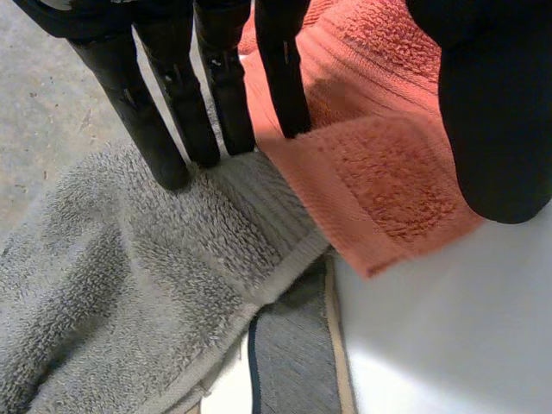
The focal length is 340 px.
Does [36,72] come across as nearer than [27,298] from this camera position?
No

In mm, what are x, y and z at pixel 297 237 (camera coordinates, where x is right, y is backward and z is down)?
(9, -137, 11)

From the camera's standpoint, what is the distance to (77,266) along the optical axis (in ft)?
0.564

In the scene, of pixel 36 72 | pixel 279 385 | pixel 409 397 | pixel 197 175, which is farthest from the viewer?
pixel 36 72

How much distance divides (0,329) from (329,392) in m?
0.177

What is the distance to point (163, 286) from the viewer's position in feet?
0.509

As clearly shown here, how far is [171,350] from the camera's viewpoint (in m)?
0.151

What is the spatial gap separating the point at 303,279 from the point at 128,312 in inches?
3.81

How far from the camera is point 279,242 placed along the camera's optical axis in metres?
0.138

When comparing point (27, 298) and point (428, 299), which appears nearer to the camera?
point (428, 299)

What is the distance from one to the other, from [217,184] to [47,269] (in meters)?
0.112

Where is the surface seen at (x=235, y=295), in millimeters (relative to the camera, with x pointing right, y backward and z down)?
(-17, -142, 36)

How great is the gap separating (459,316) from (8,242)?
0.789 ft

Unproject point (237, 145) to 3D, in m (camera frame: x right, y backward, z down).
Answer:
(-0.017, -0.148, -0.028)

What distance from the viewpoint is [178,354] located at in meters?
0.147

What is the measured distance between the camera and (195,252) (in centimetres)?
14.7

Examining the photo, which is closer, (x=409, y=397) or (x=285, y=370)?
(x=409, y=397)

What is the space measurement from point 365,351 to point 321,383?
0.064 feet

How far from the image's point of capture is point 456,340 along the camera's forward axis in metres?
0.091

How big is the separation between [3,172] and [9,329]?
36.2 centimetres

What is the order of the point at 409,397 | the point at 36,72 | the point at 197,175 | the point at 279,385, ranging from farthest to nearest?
1. the point at 36,72
2. the point at 197,175
3. the point at 279,385
4. the point at 409,397

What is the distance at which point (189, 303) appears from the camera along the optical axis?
149mm

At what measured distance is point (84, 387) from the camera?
161 millimetres
